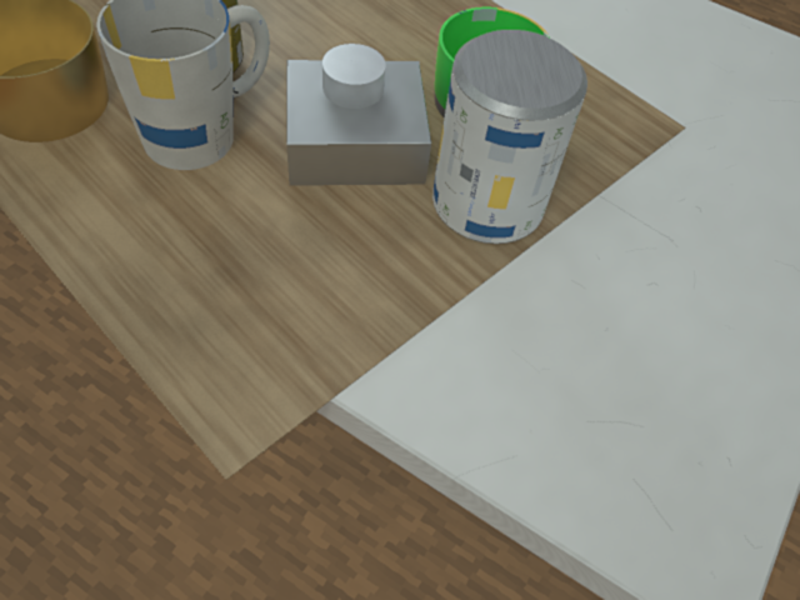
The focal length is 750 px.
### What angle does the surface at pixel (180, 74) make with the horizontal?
87 degrees

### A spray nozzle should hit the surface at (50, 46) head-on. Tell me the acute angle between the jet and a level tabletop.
5 degrees

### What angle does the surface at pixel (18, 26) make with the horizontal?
87 degrees

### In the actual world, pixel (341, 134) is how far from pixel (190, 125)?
9.3 cm

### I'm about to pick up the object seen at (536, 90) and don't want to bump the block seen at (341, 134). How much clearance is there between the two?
0.7 cm

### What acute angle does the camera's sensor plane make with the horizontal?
35 degrees

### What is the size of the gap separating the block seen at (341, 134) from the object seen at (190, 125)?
1.3 cm

